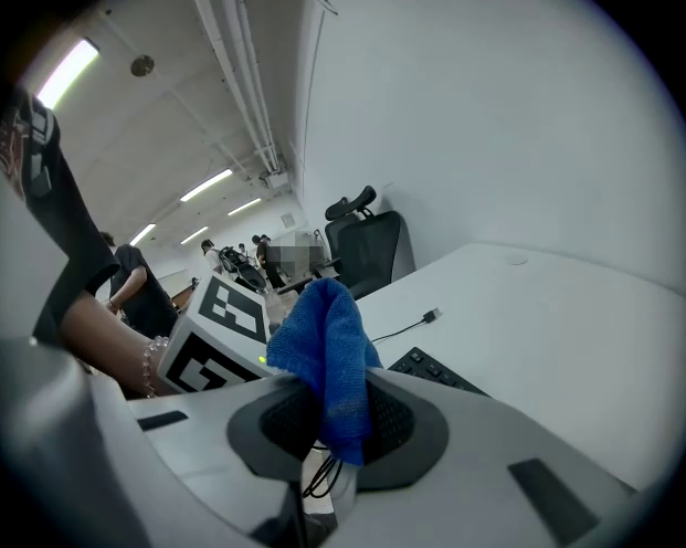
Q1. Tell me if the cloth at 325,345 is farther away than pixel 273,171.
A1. no

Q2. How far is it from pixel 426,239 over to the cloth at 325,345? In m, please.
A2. The cloth at 325,345 lies at a distance from pixel 426,239 of about 0.76 m.

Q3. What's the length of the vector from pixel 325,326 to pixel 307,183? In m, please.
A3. The segment joining pixel 325,326 and pixel 307,183 has a length of 2.91 m.

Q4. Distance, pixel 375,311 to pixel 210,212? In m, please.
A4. Going straight from pixel 375,311 to pixel 210,212 covers 5.17 m.

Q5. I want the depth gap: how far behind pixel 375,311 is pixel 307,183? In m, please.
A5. Along the optical axis, pixel 307,183 lies beyond pixel 375,311 by 2.16 m.

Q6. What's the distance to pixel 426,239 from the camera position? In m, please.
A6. Pixel 426,239 lies at roughly 0.71 m from the camera.

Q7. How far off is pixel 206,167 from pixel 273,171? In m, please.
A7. From pixel 273,171 to pixel 206,167 it is 1.42 m.

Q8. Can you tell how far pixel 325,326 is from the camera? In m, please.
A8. The range from the camera to pixel 325,326 is 0.10 m.

